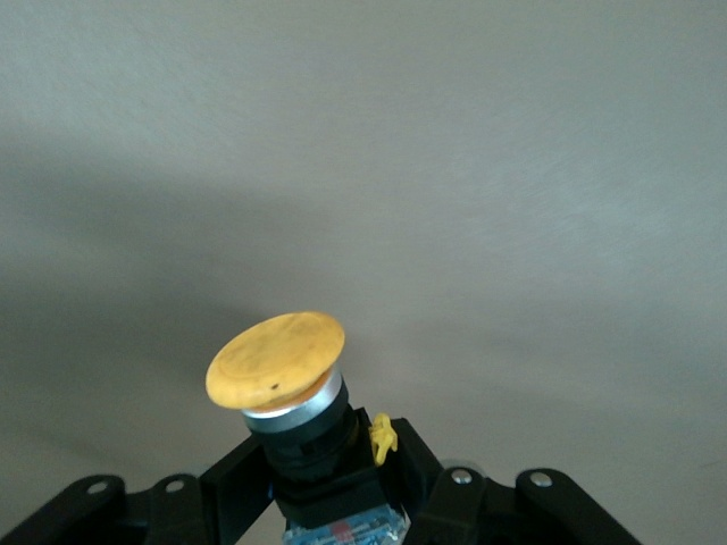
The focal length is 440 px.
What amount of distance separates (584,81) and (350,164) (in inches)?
5.26

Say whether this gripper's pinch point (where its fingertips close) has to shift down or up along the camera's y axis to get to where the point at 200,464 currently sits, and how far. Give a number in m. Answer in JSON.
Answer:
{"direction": "down", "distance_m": 0.059}

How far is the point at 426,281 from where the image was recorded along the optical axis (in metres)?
0.253

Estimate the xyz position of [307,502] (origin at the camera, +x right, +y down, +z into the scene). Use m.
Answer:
(-0.016, 0.063, 0.120)

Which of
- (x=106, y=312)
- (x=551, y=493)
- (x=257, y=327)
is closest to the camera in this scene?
(x=551, y=493)

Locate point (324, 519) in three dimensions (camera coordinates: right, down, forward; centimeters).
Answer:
(-1.2, 6.8, 12.2)

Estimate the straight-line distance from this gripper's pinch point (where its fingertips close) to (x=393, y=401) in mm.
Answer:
106

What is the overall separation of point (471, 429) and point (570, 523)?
184mm

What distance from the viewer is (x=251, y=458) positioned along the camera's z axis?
126mm

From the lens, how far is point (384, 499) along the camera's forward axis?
0.125 meters

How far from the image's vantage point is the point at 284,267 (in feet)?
0.821

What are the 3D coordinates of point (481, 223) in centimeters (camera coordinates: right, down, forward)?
(6.5, -2.9, 24.7)

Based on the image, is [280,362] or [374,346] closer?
[280,362]

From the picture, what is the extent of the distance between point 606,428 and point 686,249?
11.7 centimetres

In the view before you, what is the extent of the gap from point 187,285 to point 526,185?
0.654ft

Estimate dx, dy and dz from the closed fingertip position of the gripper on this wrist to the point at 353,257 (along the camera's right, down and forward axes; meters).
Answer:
(0.004, -0.069, 0.086)

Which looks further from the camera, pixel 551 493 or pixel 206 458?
pixel 206 458

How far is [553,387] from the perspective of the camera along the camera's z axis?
26.4cm

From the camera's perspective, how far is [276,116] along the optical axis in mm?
236

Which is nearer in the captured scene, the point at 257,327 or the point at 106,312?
the point at 257,327

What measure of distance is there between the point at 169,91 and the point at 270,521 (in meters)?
0.262

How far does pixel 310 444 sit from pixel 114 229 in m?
0.194

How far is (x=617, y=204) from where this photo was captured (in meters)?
0.246

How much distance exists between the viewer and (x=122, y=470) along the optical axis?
0.892 feet

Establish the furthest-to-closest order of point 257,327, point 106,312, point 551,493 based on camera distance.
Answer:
1. point 106,312
2. point 257,327
3. point 551,493

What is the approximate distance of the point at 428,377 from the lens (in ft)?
0.862

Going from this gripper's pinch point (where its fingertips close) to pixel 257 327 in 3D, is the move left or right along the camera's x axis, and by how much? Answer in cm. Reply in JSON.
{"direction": "left", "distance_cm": 2.2}
